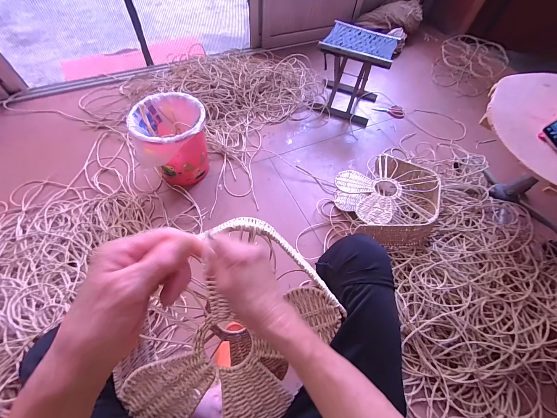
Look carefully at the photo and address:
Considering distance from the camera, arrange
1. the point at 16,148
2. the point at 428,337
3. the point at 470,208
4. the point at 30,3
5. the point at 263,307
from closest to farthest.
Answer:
1. the point at 263,307
2. the point at 428,337
3. the point at 470,208
4. the point at 16,148
5. the point at 30,3

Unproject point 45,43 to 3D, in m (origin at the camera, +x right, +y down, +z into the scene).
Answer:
(-1.544, -1.098, 1.695)

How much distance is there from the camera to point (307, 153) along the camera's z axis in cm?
115.1

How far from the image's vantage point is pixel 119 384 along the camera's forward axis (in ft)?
1.25

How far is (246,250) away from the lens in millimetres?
305

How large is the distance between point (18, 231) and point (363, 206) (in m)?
1.11

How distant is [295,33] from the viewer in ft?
4.81

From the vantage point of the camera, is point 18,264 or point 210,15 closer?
point 18,264

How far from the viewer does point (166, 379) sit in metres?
0.39

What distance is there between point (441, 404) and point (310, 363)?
0.65 meters

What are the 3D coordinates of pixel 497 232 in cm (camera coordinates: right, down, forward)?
(67.2, 7.1, 78.7)

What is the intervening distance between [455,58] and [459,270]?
1.24m

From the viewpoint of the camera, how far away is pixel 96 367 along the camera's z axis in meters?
0.19

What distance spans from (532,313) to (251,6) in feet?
5.50

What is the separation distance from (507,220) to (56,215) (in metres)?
1.51

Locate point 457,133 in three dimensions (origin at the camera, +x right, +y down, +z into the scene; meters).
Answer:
(0.851, -0.358, 1.222)

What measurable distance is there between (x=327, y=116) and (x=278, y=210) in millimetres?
566

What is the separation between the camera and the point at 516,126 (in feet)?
2.19

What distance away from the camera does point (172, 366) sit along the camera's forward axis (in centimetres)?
38.5

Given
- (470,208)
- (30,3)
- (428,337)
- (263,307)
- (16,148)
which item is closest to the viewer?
(263,307)

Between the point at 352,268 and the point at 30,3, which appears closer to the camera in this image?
the point at 352,268

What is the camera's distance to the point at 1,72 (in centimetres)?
107.8

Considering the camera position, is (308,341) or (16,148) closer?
(308,341)
